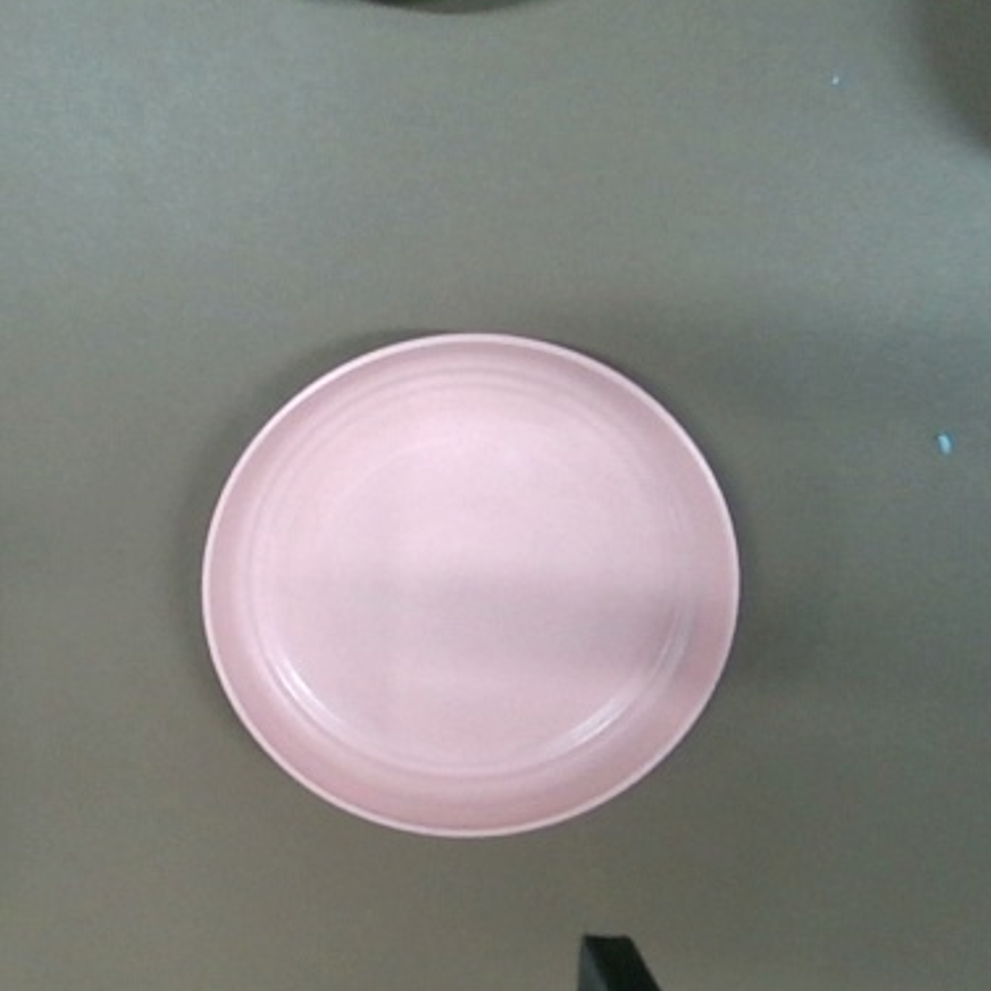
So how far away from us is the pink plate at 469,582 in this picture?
The pink plate at 469,582 sits about 40.2 centimeters away.
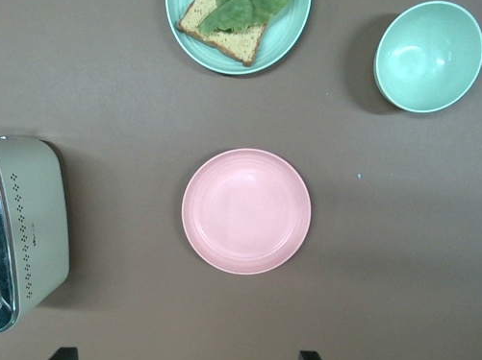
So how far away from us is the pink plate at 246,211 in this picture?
The pink plate at 246,211 sits about 59.8 centimeters away.
